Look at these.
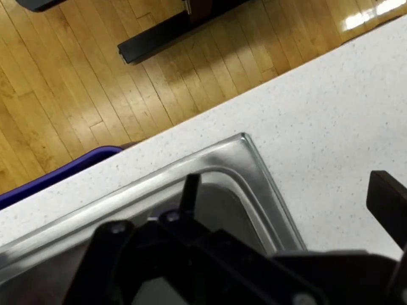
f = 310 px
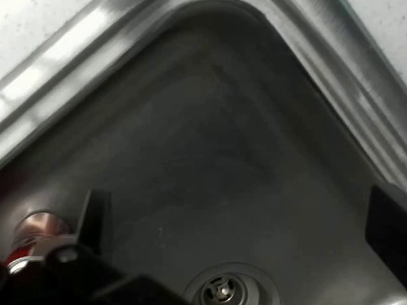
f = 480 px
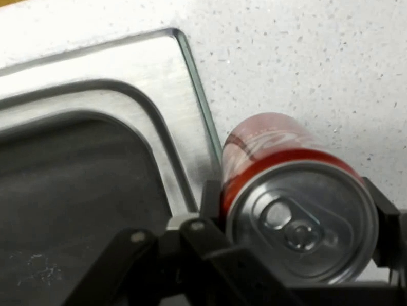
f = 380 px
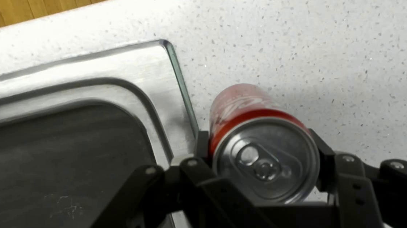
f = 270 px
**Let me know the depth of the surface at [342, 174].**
That's 4.2 in.

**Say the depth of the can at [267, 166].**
The depth is 5.2 in.

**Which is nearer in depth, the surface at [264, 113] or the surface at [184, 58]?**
The closer one is the surface at [264, 113].

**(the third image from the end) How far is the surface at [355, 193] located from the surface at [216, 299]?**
7.3 in or so.

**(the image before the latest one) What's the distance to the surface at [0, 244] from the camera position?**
16.9 in, roughly.

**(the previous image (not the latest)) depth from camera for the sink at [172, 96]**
About 10.6 in from the camera.

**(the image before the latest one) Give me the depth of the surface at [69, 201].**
16.6 in from the camera.

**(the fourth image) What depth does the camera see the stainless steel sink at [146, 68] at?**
9.5 in or so.

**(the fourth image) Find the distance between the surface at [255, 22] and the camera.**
9.4 in, roughly.

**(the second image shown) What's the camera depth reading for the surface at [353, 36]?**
Somewhere near 13.9 in.

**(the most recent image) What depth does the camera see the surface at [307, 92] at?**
9.9 in.

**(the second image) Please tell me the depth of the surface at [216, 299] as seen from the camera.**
That's 20.8 in.

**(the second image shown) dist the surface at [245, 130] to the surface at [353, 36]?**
That's roughly 6.5 in.

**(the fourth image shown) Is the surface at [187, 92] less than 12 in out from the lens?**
yes

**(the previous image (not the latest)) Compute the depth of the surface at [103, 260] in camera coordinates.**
That's 4.2 in.

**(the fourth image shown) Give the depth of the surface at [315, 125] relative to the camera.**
Its depth is about 10.2 in.

